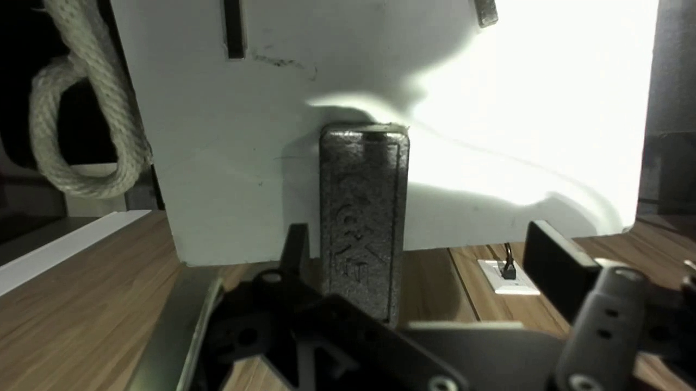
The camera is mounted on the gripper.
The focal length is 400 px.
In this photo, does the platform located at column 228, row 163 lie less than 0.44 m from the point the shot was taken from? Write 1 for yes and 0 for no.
1
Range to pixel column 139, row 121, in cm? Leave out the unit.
27.4
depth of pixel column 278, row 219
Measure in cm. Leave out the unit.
26.4
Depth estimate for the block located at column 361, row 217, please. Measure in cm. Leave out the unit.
22.1
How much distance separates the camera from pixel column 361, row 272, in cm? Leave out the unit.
23.1
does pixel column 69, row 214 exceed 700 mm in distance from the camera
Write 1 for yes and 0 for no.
1
